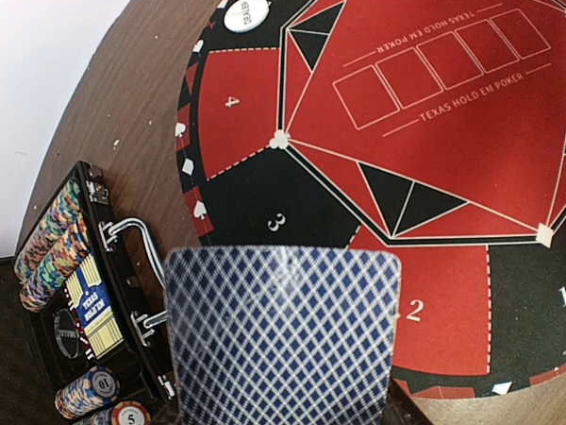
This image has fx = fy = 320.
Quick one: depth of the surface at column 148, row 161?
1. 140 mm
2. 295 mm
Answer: 2. 295 mm
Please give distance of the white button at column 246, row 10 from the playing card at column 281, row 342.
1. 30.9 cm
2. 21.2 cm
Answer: 1. 30.9 cm
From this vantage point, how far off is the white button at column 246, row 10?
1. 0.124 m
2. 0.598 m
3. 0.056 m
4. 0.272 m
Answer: 4. 0.272 m
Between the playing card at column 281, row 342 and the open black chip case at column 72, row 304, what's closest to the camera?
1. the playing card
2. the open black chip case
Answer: 1. the playing card
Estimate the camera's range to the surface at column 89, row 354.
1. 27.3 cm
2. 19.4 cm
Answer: 1. 27.3 cm
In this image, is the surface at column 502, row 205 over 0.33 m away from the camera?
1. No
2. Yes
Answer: 1. No
